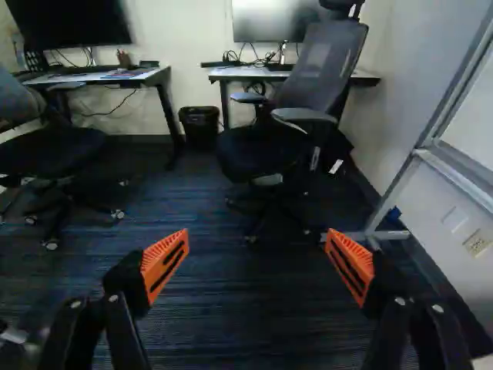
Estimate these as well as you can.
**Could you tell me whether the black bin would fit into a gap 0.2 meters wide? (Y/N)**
N

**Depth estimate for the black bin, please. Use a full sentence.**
The image puts the black bin at a depth of 1.80 meters.

